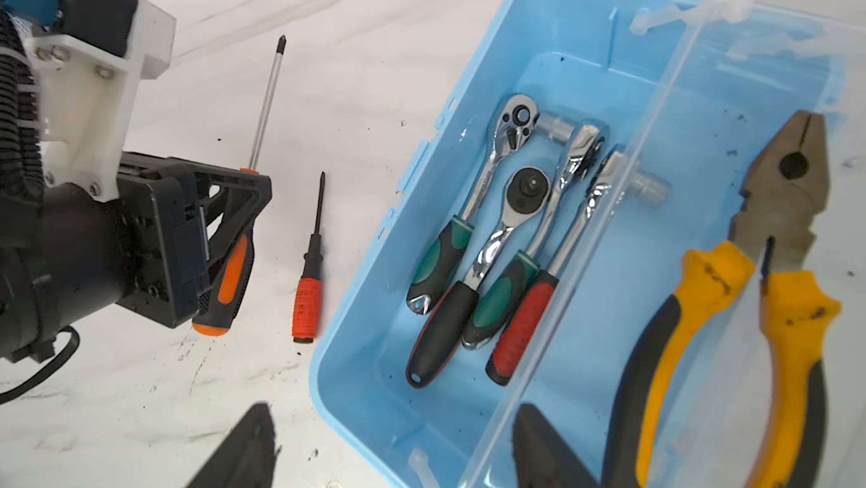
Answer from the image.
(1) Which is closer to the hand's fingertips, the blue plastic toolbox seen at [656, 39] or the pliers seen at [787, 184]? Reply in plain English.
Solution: The answer is the pliers.
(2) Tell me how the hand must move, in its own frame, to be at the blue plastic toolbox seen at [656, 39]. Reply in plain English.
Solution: You'd move 0.152 m right, 0.051 m up and 0.183 m forward.
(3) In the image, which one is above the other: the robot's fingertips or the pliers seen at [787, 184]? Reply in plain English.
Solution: The pliers seen at [787, 184] appears above the robot's fingertips in the image.
